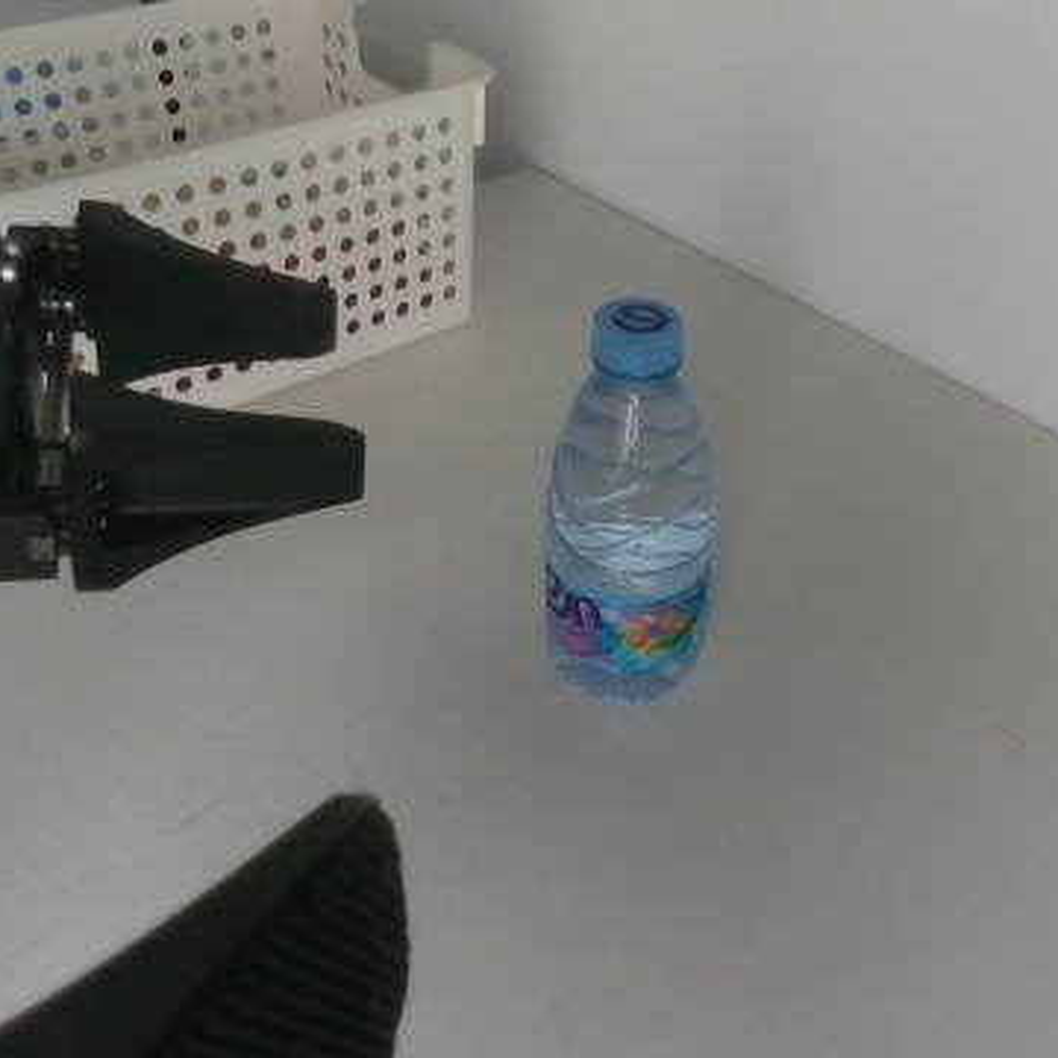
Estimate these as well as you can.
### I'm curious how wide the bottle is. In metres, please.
~0.059 m

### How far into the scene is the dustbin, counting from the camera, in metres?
~0.586 m

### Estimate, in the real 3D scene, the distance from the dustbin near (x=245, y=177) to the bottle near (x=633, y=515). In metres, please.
~0.264 m

